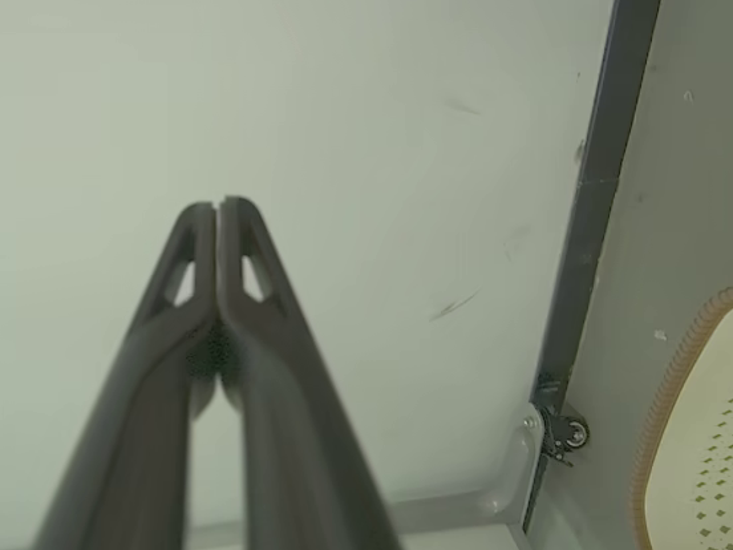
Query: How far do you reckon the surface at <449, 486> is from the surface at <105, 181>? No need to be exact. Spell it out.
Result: sixty-four centimetres
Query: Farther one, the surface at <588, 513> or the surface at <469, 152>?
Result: the surface at <588, 513>
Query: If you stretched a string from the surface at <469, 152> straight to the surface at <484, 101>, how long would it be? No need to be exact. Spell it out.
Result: five centimetres
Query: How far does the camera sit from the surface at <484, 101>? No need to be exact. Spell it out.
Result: sixty-five centimetres
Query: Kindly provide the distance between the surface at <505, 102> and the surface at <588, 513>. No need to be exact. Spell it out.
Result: fifty-two centimetres
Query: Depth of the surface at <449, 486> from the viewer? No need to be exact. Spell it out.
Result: ninety-six centimetres
